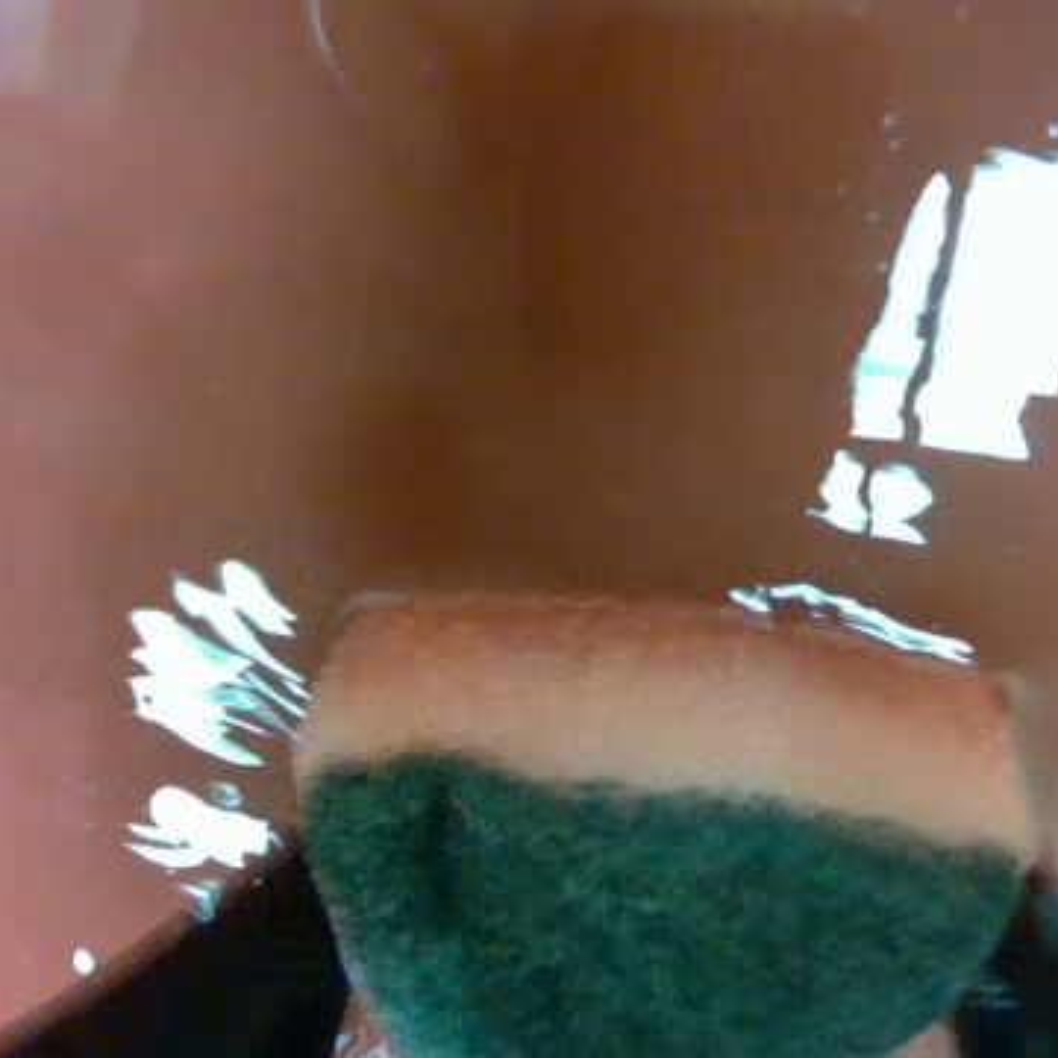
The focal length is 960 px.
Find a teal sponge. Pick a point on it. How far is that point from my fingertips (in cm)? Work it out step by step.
Where the fingertips would meet: pixel (643, 869), depth ≈ 9.5 cm
Teal sponge: pixel (580, 921), depth ≈ 6.9 cm
Ahead = object depth - fingertip depth = 6.9 - 9.5 = -2.6 cm
Right of the fingertips ≈ -0.4 cm
Down from the fingertips ≈ -0.6 cm
Distance = √(ahead² + right² + down²) = √((-2.6)² + (-0.4)² + (-0.6)²) = 2.7 cm
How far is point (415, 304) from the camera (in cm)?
7.5
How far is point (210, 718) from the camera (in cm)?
8.8
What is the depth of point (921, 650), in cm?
8.4
